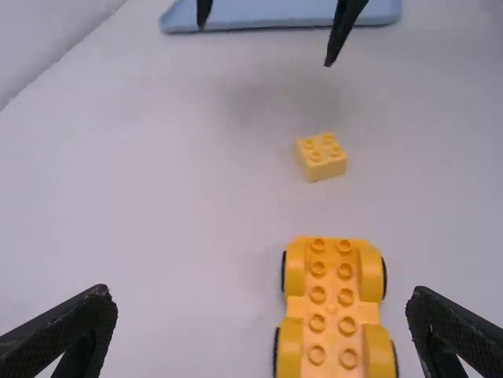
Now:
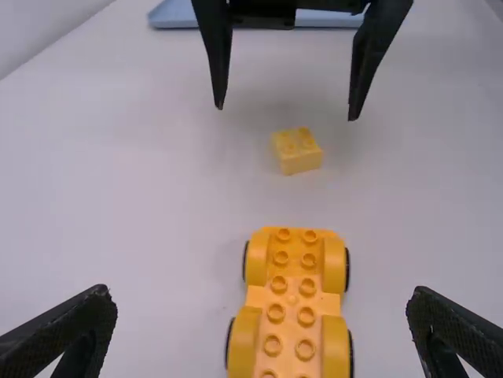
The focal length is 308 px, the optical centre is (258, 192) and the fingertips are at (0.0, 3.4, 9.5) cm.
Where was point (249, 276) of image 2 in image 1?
[288, 287]
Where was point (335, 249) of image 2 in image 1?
[371, 258]
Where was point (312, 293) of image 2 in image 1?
[350, 302]
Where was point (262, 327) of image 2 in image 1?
[305, 337]
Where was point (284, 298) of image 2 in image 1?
[324, 308]
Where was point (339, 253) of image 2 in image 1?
[376, 263]
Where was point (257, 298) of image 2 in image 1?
[297, 308]
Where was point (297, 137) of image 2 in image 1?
[322, 144]
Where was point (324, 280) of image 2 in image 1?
[363, 290]
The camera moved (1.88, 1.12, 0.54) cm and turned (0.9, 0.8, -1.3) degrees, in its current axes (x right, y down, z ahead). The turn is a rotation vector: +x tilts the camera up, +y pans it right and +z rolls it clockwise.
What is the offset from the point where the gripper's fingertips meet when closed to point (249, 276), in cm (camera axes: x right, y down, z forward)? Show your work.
In image 1: (288, 287)
Lens distortion: small
Without the rotation = (288, 287) rotated by (-0.9, -0.8, 1.3) degrees = (282, 293)
Shift in x = 282 - 249 = 33 px
Pixels from centre = 282 - 258 = 24 px
Depth = (focal length * move right - pixels from centre * move ahead) / shift = (308 * 1.88 - 24 * 0.54) / 33 = (579.04 - 12.96) / 33 = 566.08 / 33 = 17.2 cm
Right of the camera = (x - centre x) * depth / focal length = (249 - 258) * 17.2 / 308 = -0.5 cm
Down from the camera = (y - centre y) * depth / focal length = (276 - 192) * 17.2 / 308 = 4.7 cm
From the fingertips = (right, down, depth) - fingertips = (-0.5, 4.7, 17.2) - (0.0, 3.4, 9.5) = (-0.5, 1.3, 7.7) cm
Would the fingertips close on that exact spot? no
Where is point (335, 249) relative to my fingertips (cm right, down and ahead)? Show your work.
In image 1: (371, 258)
Lens distortion: small
Without the rotation = (371, 258) rotated by (-0.9, -0.8, 1.3) degrees = (365, 265)
Shift in x = 365 - 335 = 30 px
Pixels from centre = 365 - 258 = 107 px
Depth = (focal length * move right - pixels from centre * move ahead) / shift = (308 * 1.88 - 107 * 0.54) / 30 = (579.04 - 57.78) / 30 = 521.26 / 30 = 17.4 cm
Right of the camera = (x - centre x) * depth / focal length = (335 - 258) * 17.4 / 308 = 4.3 cm
Down from the camera = (y - centre y) * depth / focal length = (249 - 192) * 17.4 / 308 = 3.2 cm
From the fingertips = (right, down, depth) - fingertips = (4.3, 3.2, 17.4) - (0.0, 3.4, 9.5) = (4.3, -0.2, 7.9) cm
Would the fingertips close on that exact spot? no
